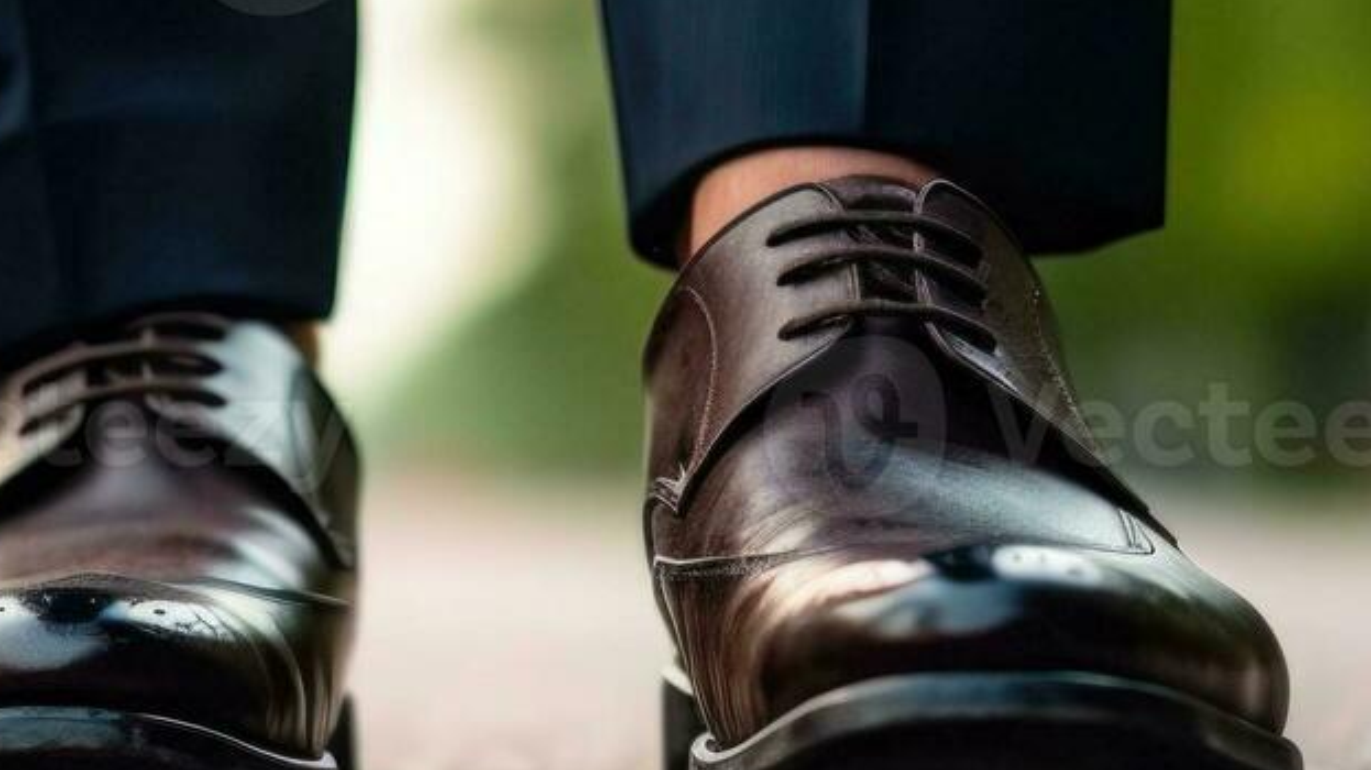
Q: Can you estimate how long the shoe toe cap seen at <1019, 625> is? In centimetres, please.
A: Roughly 8.9 centimetres.
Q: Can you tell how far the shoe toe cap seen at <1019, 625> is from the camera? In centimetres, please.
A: Close to 75.9 centimetres.
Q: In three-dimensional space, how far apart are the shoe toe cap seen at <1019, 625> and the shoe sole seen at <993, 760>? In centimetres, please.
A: They're about 2.3 centimetres apart.
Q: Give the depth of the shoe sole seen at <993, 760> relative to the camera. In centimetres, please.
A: Its depth is about 75.6 centimetres.
